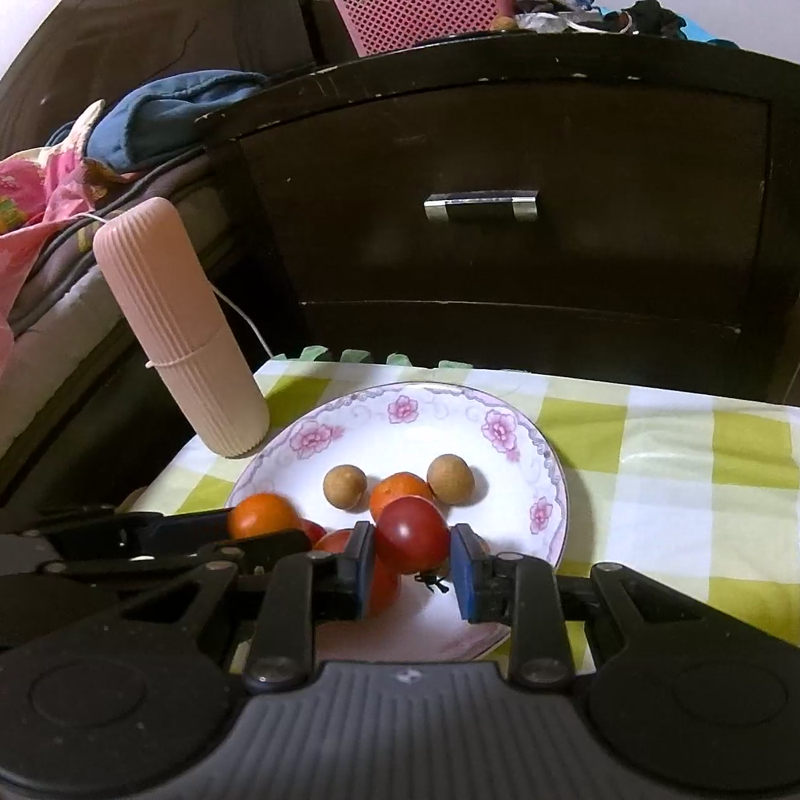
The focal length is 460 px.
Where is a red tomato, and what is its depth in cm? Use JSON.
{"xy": [411, 535], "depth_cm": 14.1}
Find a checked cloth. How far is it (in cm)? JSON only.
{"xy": [711, 480], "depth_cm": 21.3}
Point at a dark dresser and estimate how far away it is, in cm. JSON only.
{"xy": [527, 203], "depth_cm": 30.6}
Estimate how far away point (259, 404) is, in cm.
31.8
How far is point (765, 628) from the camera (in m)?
0.15
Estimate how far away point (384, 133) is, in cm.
31.5
